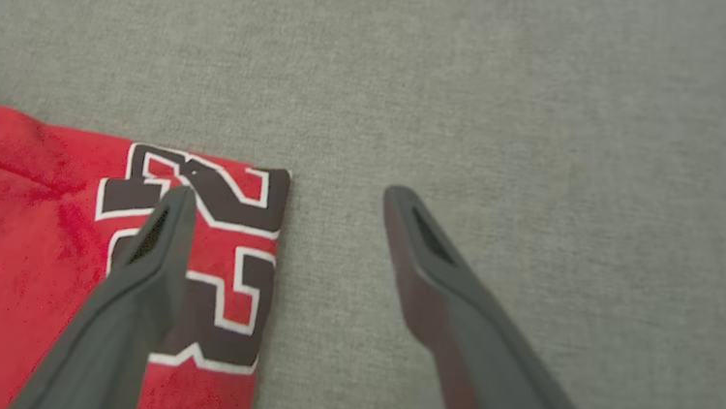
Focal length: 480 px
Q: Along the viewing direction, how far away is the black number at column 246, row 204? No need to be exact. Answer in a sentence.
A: The black number at column 246, row 204 is at a depth of 18 centimetres.
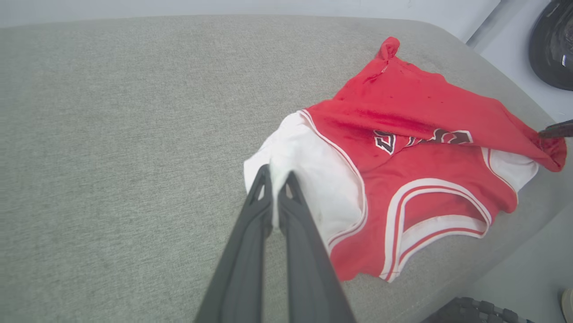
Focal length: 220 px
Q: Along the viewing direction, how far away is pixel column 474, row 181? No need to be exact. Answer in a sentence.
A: Pixel column 474, row 181 is at a depth of 25 centimetres.
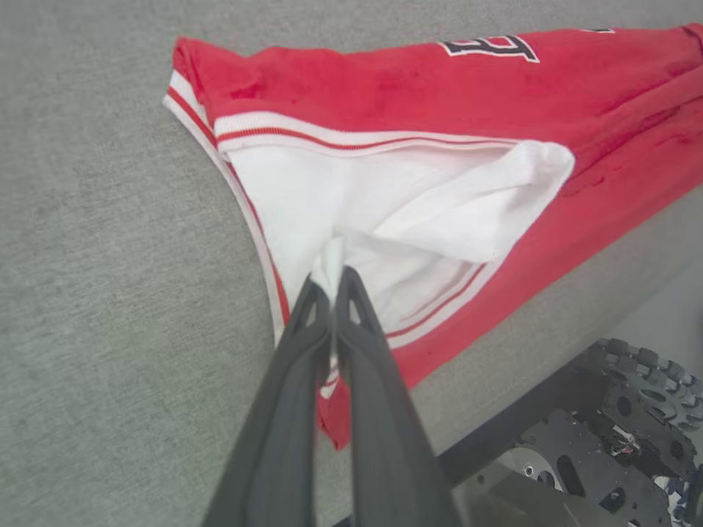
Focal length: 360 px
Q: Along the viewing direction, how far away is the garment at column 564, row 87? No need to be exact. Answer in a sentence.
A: The garment at column 564, row 87 is at a depth of 23 centimetres.
